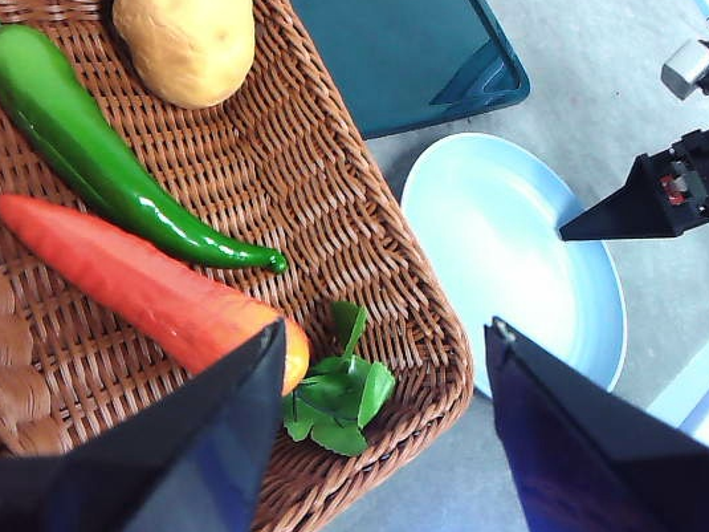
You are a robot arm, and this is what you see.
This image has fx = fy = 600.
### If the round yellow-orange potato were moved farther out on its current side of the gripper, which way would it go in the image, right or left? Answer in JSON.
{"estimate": "left"}

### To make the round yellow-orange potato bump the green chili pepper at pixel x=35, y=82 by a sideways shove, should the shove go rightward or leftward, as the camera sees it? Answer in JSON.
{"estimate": "leftward"}

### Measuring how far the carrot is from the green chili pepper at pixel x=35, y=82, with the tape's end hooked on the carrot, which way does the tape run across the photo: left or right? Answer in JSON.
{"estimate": "left"}

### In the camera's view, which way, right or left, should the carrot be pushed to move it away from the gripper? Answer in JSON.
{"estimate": "left"}

